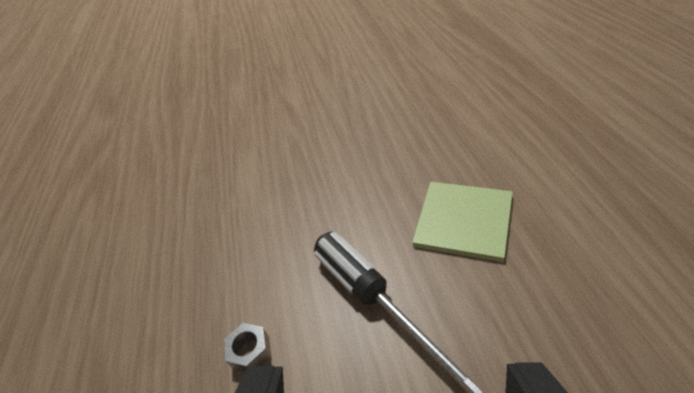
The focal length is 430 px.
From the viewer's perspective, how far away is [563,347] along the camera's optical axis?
186mm

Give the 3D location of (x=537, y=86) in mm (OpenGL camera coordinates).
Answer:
(142, 82, -317)

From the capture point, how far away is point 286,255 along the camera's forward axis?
0.247 m

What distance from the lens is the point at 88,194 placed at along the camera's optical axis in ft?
1.044

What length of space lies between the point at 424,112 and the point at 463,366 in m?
0.190

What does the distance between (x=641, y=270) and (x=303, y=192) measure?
0.625 ft

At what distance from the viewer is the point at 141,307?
239 millimetres

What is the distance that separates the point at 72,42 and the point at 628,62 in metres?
0.609

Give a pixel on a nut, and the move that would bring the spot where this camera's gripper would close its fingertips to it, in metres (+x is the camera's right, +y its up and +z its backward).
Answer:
(240, 341), offset (-0.066, -0.019, -0.090)

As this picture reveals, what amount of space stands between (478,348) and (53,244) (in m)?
0.276

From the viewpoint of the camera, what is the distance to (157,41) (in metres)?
0.497

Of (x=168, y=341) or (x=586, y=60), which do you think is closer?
(x=168, y=341)

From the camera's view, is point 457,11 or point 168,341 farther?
point 457,11

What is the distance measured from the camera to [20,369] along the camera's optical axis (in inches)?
8.83

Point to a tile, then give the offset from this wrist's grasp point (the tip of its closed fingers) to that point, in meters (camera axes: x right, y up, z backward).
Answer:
[465,221], offset (0.053, 0.038, -0.118)

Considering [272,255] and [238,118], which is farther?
[238,118]

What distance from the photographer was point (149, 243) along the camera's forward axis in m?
0.272

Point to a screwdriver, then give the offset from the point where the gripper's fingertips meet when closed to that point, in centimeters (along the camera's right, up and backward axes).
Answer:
(374, 292), offset (0.0, 0.6, -8.6)

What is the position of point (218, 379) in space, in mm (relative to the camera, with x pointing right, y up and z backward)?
(-61, -87, -202)

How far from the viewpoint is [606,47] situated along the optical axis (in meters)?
0.337
